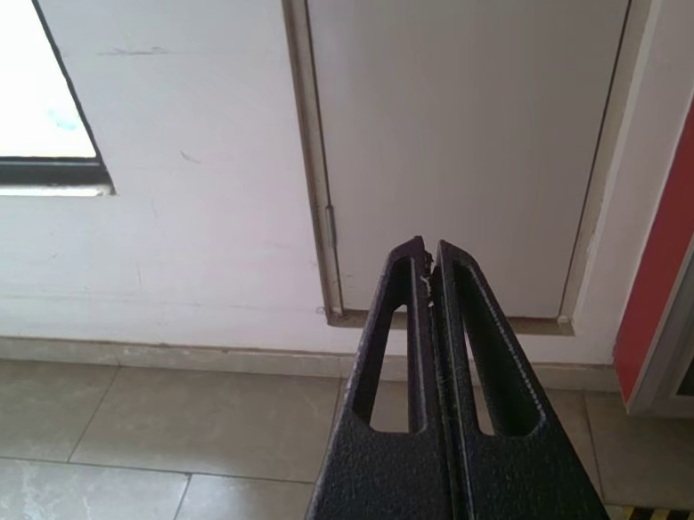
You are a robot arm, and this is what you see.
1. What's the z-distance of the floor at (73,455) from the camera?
140.8 centimetres from the camera.
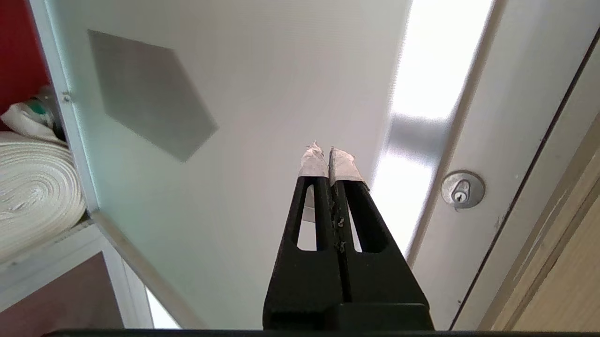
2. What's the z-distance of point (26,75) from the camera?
56.7 centimetres from the camera.
